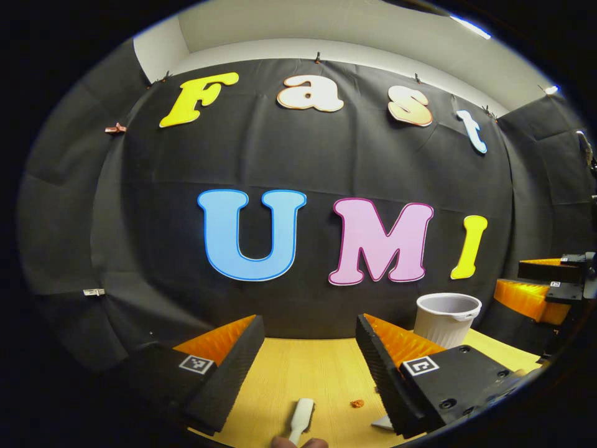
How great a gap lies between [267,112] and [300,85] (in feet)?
0.56

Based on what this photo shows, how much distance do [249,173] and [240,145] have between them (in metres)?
0.10

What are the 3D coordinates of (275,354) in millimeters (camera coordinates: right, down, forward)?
(-86, 495, 532)

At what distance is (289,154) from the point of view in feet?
1.72

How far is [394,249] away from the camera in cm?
54.3

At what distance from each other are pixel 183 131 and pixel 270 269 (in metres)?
0.58

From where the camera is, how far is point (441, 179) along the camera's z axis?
53.4 cm

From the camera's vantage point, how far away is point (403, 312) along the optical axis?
56.4 centimetres

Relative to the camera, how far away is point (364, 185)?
1.740ft

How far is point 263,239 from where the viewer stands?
537 mm

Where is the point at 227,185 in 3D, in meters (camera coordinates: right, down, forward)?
(-0.201, -0.122, 0.525)

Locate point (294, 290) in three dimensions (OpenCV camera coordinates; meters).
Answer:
(-0.014, 0.223, 0.554)

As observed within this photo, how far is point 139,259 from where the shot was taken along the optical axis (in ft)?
1.70

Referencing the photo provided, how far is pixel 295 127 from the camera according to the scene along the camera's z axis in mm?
524

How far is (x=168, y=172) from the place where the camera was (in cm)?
52.0

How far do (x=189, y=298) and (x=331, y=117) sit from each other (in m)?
0.79

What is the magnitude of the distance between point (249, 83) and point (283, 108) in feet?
0.68

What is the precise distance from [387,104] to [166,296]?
1.07m
